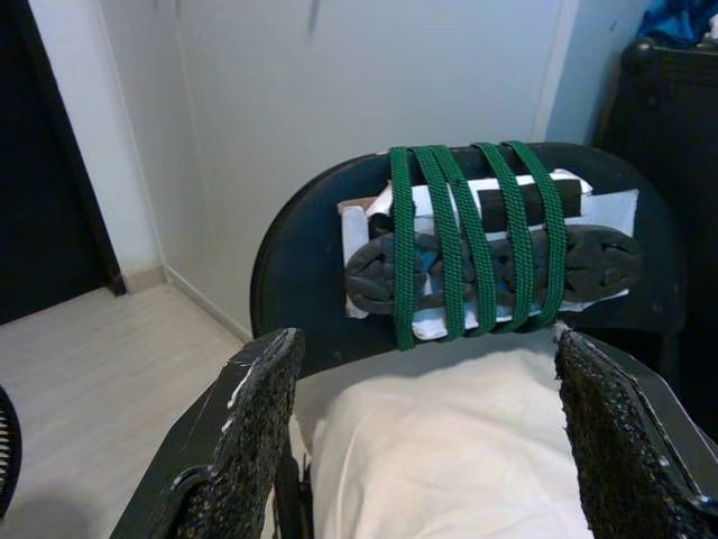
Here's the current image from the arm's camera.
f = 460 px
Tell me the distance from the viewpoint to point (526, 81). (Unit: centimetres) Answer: 45.2 cm
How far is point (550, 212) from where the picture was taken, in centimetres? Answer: 37.6 cm
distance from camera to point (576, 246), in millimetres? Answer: 377 mm
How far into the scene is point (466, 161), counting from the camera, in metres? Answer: 0.392 m
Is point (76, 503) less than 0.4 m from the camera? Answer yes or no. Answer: no
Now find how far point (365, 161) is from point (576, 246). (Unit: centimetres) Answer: 19.2 cm
